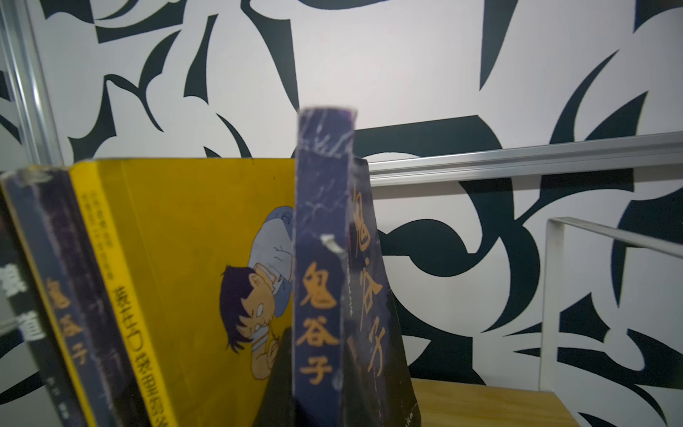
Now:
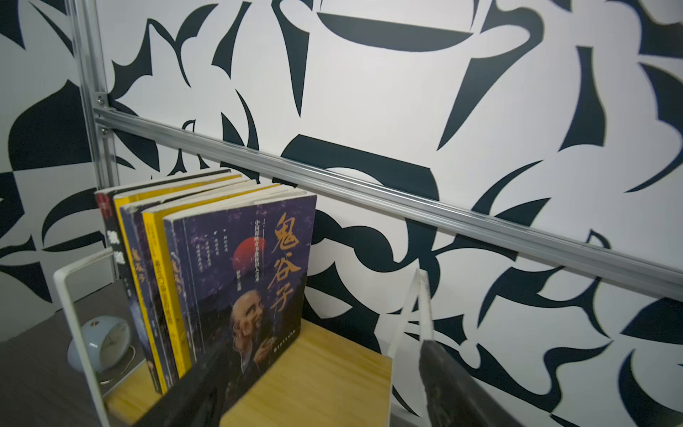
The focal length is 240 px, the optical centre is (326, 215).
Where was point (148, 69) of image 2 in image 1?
[111, 130]
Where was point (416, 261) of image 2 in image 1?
[499, 241]
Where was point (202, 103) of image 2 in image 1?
[180, 145]
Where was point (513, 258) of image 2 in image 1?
[630, 188]
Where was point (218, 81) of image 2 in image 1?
[195, 112]
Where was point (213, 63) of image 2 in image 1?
[186, 94]
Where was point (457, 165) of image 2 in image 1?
[510, 99]
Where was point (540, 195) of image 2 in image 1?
[632, 93]
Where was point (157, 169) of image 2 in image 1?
hidden
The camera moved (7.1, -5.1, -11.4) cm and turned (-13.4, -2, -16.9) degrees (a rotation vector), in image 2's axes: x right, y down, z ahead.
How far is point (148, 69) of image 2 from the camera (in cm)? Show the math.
Same point in image 1: (111, 130)
Lens distortion: small, but non-square pixels can throw off triangulation
Estimated depth ~ 47.9 cm
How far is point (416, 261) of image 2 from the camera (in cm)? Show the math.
Same point in image 1: (499, 241)
Lens distortion: small
Without the rotation = (499, 241) rotated by (13.4, 2, 16.9) degrees = (501, 236)
Parallax in x = 501 - 416 = 85 px
Pixels from centre = 501 - 326 = 175 px
Depth = (focal length * move right - pixels from centre * move ahead) / parallax = (240 * 7.1 - 175 * (-11.4)) / 85 = (1704 - (-1995)) / 85 = 3699 / 85 = 43.5 cm
